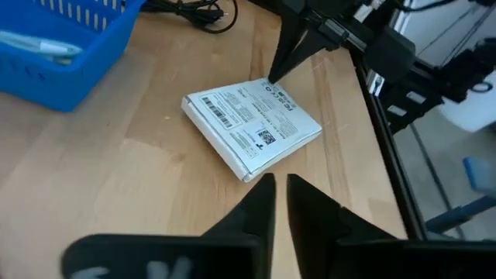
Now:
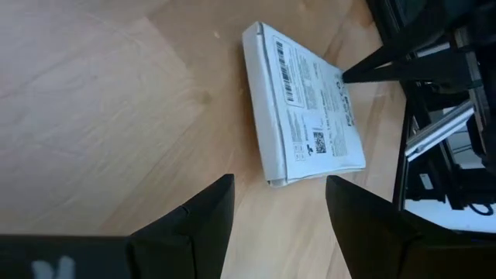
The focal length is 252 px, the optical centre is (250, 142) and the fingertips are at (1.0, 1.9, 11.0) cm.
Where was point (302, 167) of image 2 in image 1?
[258, 159]
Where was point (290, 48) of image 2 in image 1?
[214, 95]
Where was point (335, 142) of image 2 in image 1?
[282, 129]
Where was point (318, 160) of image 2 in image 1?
[271, 148]
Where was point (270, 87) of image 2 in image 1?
[211, 127]
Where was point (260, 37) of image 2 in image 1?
[190, 104]
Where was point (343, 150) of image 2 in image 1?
[293, 130]
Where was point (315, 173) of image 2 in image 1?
[272, 158]
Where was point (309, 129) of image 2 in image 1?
[253, 134]
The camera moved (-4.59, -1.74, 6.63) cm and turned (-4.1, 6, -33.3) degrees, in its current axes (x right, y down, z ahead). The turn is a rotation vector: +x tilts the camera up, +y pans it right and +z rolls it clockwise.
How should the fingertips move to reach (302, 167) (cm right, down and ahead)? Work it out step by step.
In image 1: (258, 159)
Lens distortion: small
Without the rotation = (258, 159) rotated by (4.1, -6, 33.3) degrees = (227, 136)
Disparity in x = 227 - 302 = -75 px
Pixels from centre = 227 - 250 = -23 px
Depth = (focal length × move right - pixels from centre × move ahead) / disparity = (252 × (-4.59) - (-23) × 6.63) / (-75) = (-1156.68 - (-152.49)) / (-75) = -1004.19 / (-75) = 13.4 cm
Right of the camera = (x - centre x) × depth / focal length = (302 - 250) × 13.4 / 252 = 2.8 cm
Down from the camera = (y - centre y) × depth / focal length = (167 - 142) × 13.4 / 252 = 1.3 cm
From the fingertips = (right, down, depth) - fingertips = (2.8, 1.3, 13.4) - (1.0, 1.9, 11.0) = (1.8, -0.6, 2.4) cm
Between the fingers? no
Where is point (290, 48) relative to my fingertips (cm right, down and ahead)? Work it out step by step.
In image 1: (214, 95)
Lens distortion: small
Without the rotation = (214, 95) rotated by (4.1, -6, 33.3) degrees = (225, 56)
Disparity in x = 225 - 290 = -65 px
Pixels from centre = 225 - 250 = -25 px
Depth = (focal length × move right - pixels from centre × move ahead) / disparity = (252 × (-4.59) - (-25) × 6.63) / (-65) = (-1156.68 - (-165.75)) / (-65) = -990.93 / (-65) = 15.2 cm
Right of the camera = (x - centre x) × depth / focal length = (290 - 250) × 15.2 / 252 = 2.4 cm
Down from the camera = (y - centre y) × depth / focal length = (48 - 142) × 15.2 / 252 = -5.7 cm
From the fingertips = (right, down, depth) - fingertips = (2.4, -5.7, 15.2) - (1.0, 1.9, 11.0) = (1.4, -7.6, 4.2) cm
Between the fingers? no
